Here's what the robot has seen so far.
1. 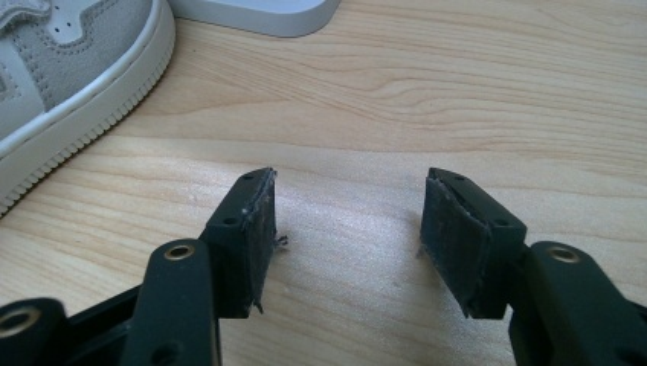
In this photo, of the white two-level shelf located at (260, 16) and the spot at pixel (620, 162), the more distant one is the white two-level shelf located at (260, 16).
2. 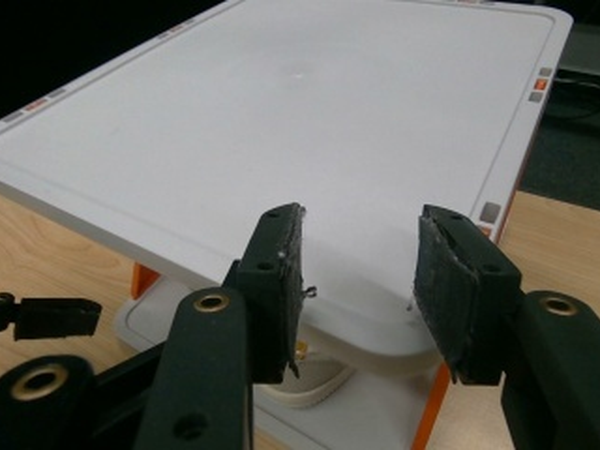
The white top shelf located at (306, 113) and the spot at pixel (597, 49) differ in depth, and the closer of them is the white top shelf located at (306, 113).
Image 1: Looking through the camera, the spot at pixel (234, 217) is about 7 cm away.
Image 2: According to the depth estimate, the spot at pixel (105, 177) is 18 cm from the camera.
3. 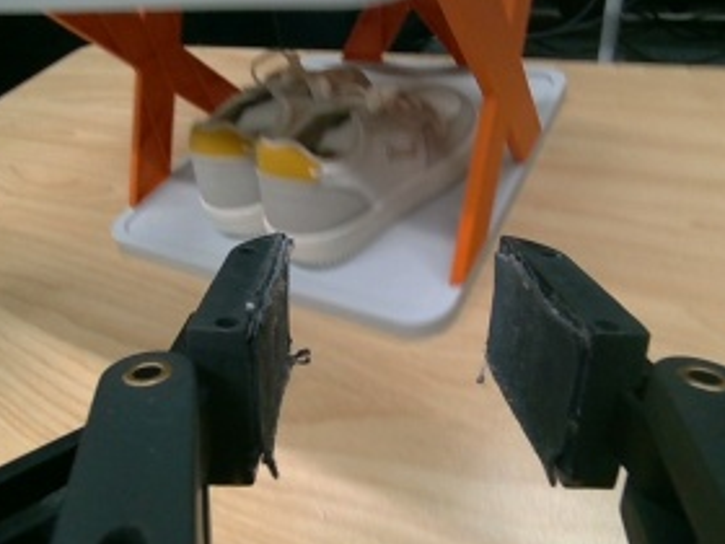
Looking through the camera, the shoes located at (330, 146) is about 29 cm away.
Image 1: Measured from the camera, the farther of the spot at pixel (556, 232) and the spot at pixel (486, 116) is the spot at pixel (486, 116).
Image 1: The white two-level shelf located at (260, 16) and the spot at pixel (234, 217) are 12 cm apart.
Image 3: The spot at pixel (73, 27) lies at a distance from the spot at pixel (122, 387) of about 32 cm.
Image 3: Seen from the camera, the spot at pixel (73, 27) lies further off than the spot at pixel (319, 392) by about 5 cm.
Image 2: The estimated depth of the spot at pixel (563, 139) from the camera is 137 cm.
